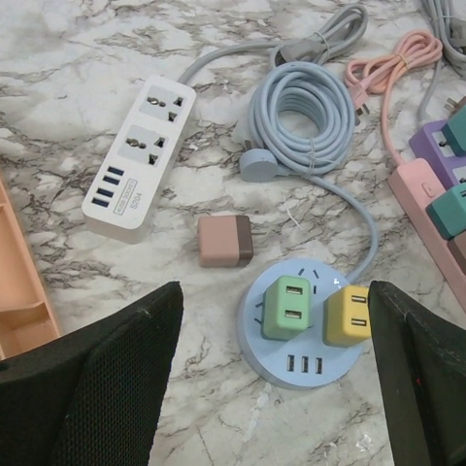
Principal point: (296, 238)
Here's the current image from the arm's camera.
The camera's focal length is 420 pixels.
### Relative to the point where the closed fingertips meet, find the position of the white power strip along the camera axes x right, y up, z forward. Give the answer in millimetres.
(-124, 88, 210)

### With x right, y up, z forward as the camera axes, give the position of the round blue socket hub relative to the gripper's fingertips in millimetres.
(9, -81, 186)

